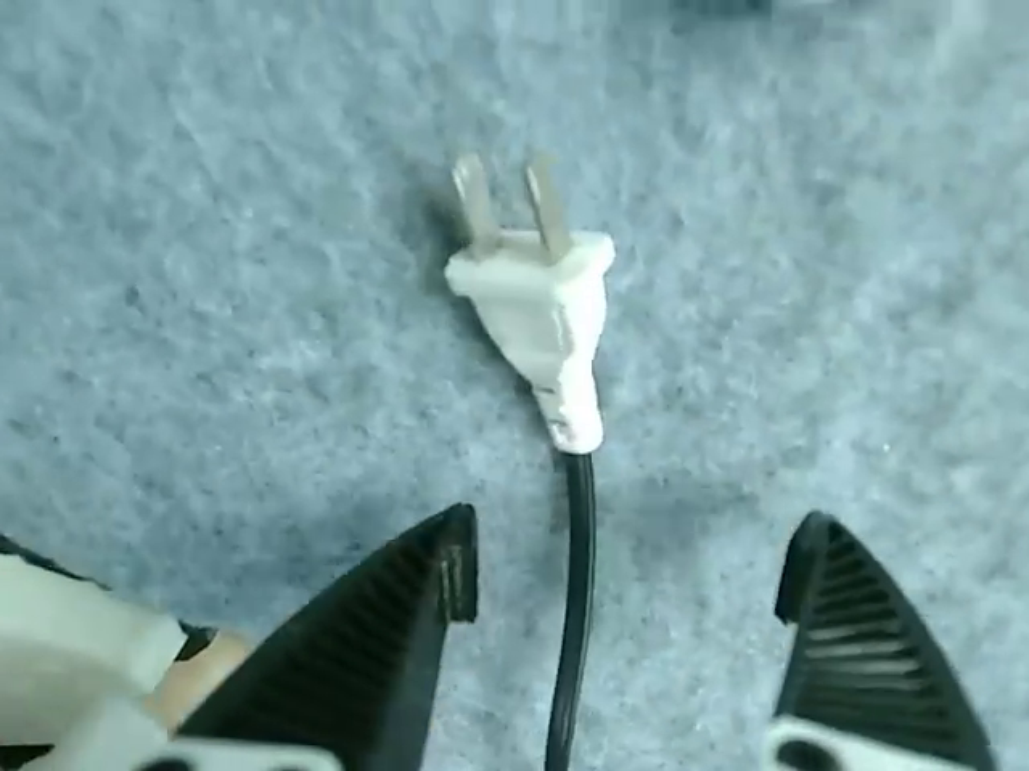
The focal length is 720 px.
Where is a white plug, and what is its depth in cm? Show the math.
Location: (534, 281)
Opposite edges: (471, 300), (604, 309)
Apparent size = sqrt((604 - 471)^2 + (309 - 300)^2) = 133 px
Physical size: about 2.1 cm
Depth = focal length * physical size / apparent size = 720 * 2.1 / 133 = 11.4 cm
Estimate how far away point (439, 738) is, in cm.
16.2
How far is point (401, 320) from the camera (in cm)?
12.2
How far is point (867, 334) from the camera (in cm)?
11.9
